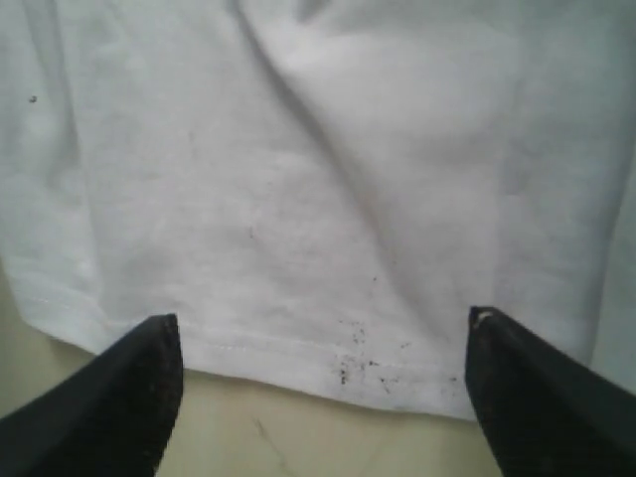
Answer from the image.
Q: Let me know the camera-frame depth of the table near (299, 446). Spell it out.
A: twenty-one centimetres
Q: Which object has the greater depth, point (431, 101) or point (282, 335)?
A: point (282, 335)
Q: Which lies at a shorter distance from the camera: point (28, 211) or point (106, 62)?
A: point (106, 62)
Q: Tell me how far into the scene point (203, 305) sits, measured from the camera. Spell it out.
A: twenty centimetres
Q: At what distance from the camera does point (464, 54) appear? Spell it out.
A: fourteen centimetres
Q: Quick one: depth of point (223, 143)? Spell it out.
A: seventeen centimetres
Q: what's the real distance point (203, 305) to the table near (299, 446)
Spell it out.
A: seven centimetres
